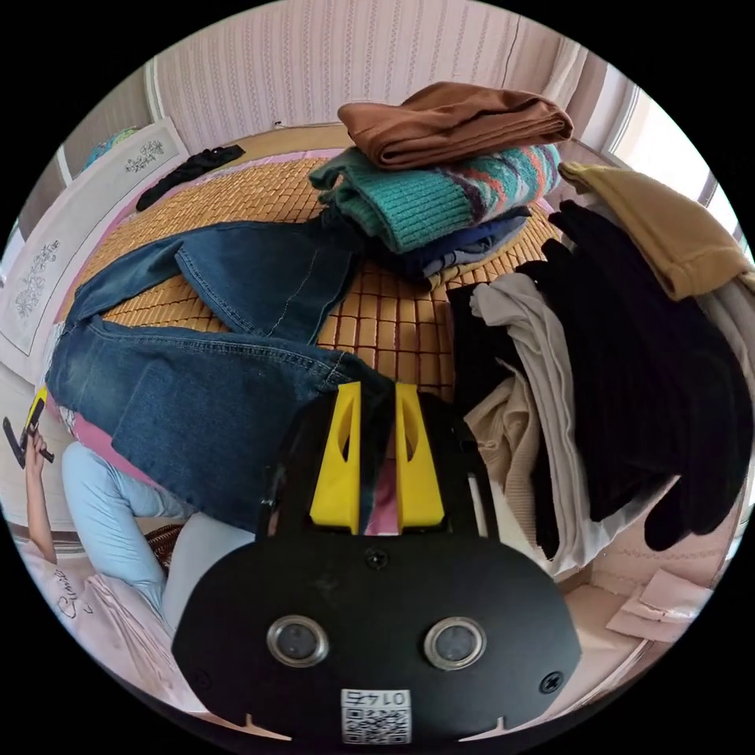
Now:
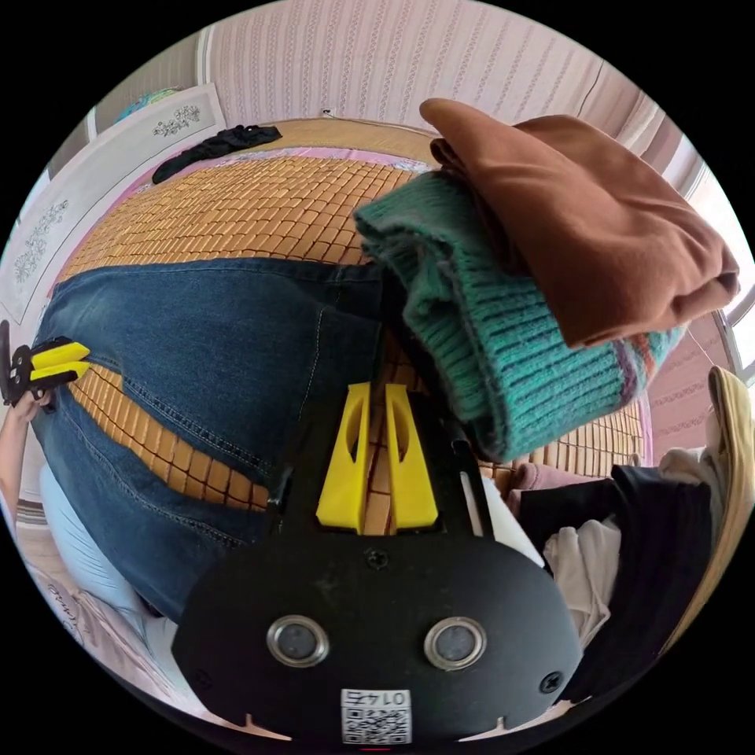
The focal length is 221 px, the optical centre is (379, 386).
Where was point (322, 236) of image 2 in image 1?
[294, 207]
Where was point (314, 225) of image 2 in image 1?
[288, 202]
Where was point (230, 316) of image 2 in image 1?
[240, 256]
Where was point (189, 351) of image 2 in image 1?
[214, 278]
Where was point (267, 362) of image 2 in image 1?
[268, 268]
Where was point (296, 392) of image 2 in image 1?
[287, 276]
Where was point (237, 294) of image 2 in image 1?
[243, 245]
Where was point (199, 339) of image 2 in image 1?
[220, 271]
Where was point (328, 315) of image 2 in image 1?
[303, 239]
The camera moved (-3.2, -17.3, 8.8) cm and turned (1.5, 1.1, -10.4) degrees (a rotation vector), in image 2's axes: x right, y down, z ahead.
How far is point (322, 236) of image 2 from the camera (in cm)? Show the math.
Same point in image 1: (294, 207)
Lens distortion: too large to triangulate
Depth ≈ 27.0 cm
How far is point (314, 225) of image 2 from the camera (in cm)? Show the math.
Same point in image 1: (288, 202)
Lens distortion: too large to triangulate
Depth ≈ 27.7 cm
